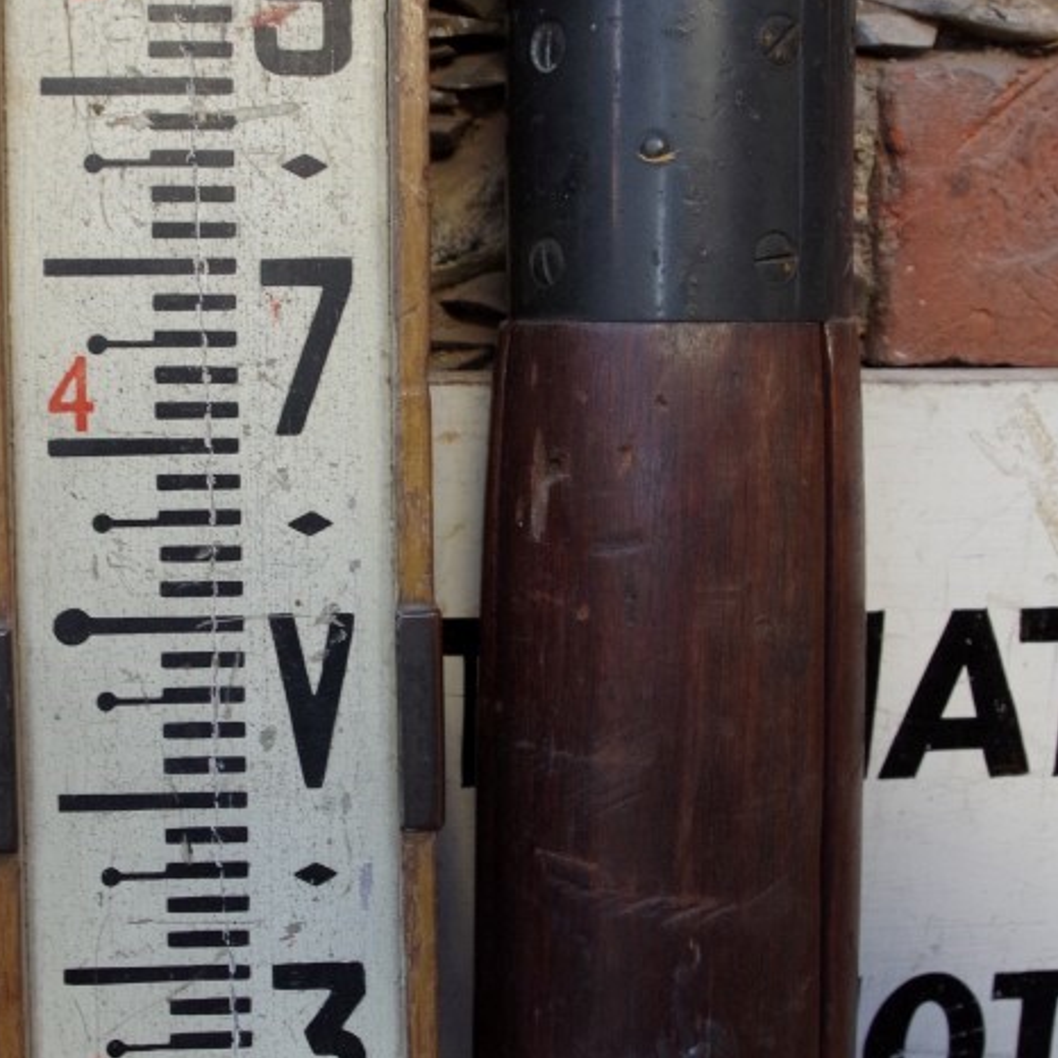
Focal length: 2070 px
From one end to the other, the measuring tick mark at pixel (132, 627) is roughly 0.031 meters.
